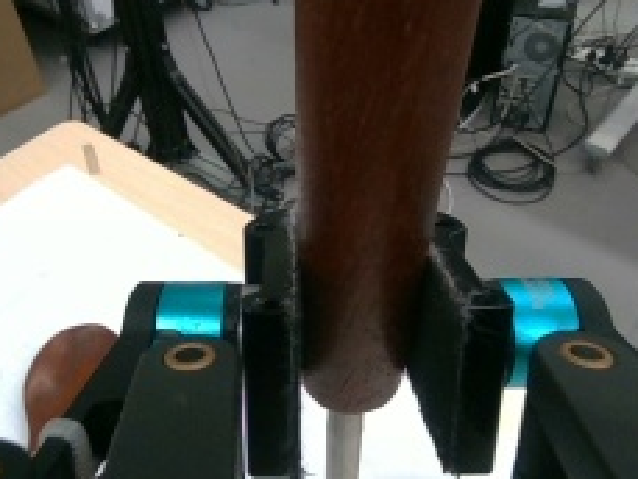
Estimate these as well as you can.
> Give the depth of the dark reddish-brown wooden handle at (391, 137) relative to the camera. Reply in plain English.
Seen from the camera, the dark reddish-brown wooden handle at (391, 137) lies at a depth of 2.8 inches.
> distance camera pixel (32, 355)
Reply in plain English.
From the viewpoint of this photo, pixel (32, 355) is 19.2 inches away.
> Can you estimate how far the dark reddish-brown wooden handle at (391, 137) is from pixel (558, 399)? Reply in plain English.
The real-world distance between pixel (558, 399) and the dark reddish-brown wooden handle at (391, 137) is approximately 1.3 inches.
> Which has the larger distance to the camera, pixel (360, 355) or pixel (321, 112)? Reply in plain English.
Measured from the camera, the farther of pixel (360, 355) and pixel (321, 112) is pixel (360, 355).
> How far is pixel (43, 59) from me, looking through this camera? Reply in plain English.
The estimated depth of pixel (43, 59) from the camera is 82.7 inches.
